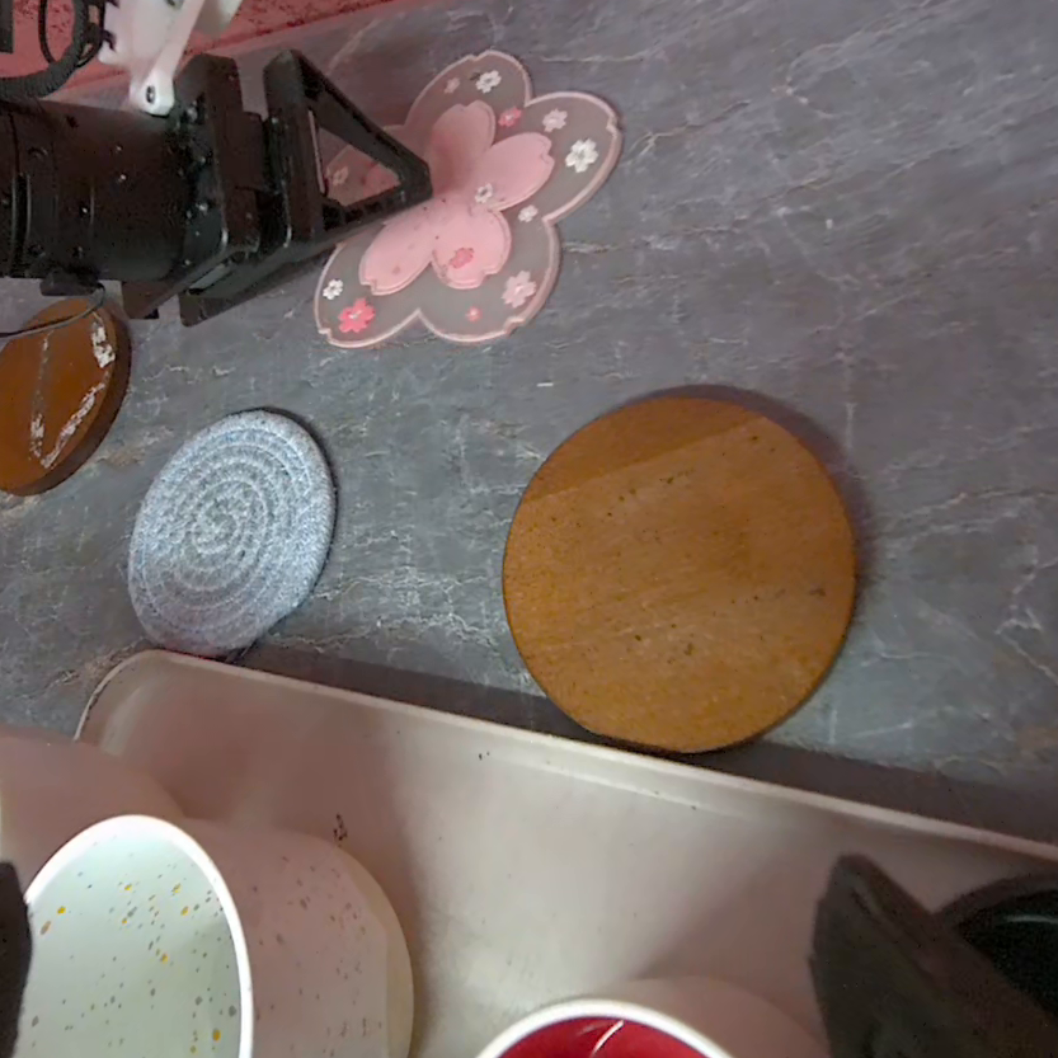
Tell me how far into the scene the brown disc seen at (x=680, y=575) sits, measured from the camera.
27.0 cm
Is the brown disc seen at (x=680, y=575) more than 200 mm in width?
no
